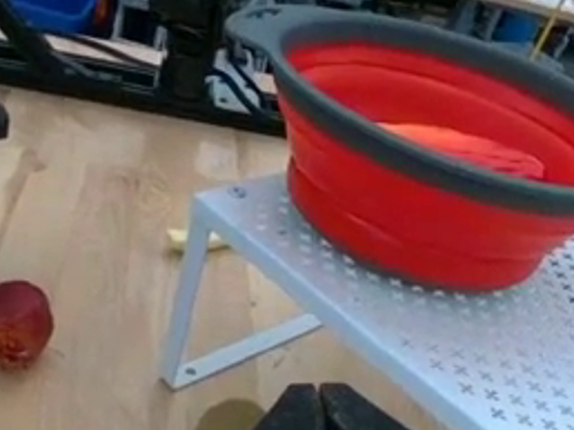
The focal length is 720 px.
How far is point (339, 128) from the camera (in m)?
0.29
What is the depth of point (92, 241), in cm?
55.4
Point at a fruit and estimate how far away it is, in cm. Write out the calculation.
Position in the image: (12, 315)
Edge pixels: (14, 281), (14, 368)
Apparent size = 368 − 281 = 87 px
Physical size ≈ 5.1 cm
Distance from the camera = focal length × physical size / apparent size = 720 × 5.1 / 87 = 42.2 cm
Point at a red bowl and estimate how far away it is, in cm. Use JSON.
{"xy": [452, 226], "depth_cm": 30.1}
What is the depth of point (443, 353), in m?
0.31
